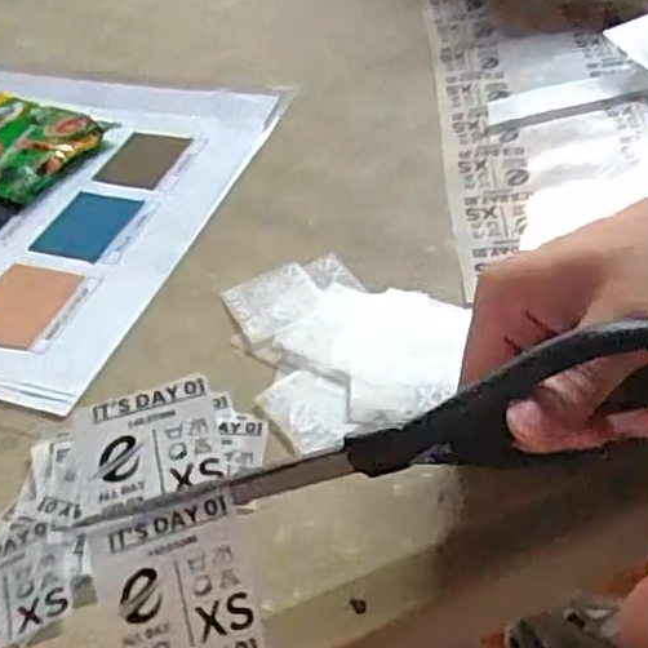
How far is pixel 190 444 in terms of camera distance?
261mm

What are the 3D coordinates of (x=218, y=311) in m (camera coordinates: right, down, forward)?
(-0.048, -0.007, 0.373)

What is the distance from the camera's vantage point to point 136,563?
9.71 inches

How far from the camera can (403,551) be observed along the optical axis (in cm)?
27.4

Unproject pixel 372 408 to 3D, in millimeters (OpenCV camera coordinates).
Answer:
(20, 32, 318)

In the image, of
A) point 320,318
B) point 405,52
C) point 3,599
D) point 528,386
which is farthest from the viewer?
point 405,52

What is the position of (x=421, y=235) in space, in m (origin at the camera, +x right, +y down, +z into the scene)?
(0.049, -0.045, 0.395)

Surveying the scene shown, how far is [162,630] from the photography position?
240mm

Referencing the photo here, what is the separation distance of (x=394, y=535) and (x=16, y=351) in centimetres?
19.0

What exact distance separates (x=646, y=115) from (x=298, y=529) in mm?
316

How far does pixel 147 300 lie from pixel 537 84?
0.269 meters

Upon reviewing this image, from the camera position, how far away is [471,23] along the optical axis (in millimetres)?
537

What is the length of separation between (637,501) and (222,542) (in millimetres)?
144

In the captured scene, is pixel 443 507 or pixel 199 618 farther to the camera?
pixel 443 507

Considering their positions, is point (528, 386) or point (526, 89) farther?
point (526, 89)

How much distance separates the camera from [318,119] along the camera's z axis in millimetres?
483

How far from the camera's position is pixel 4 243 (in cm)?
42.2

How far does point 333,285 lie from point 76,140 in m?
0.200

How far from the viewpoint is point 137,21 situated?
24.31 inches

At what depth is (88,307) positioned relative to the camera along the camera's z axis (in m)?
0.382

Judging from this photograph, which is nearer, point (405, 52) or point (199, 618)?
point (199, 618)

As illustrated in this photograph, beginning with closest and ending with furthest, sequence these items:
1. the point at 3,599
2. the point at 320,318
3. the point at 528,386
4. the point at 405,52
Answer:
the point at 528,386 < the point at 3,599 < the point at 320,318 < the point at 405,52

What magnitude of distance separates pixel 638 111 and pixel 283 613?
13.41 inches
